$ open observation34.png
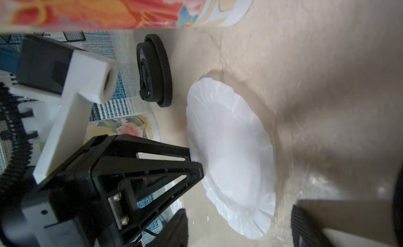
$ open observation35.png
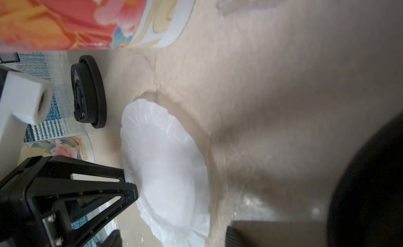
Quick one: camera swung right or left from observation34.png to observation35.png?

Right

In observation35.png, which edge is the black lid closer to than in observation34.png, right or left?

Left

